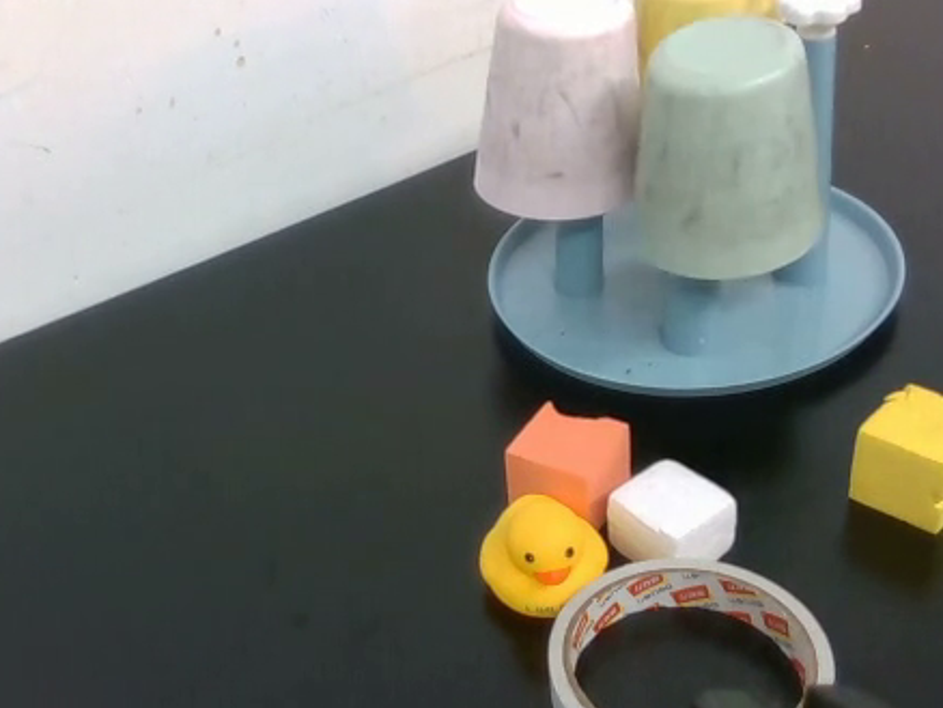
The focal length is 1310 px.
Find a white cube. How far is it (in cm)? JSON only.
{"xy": [670, 513], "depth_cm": 50.7}
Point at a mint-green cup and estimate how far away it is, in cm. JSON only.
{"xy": [726, 186], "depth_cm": 52.6}
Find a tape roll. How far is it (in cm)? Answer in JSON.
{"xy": [718, 588], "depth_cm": 49.7}
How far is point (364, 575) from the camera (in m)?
0.543
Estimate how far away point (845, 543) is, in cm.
51.4
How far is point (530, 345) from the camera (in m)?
0.627
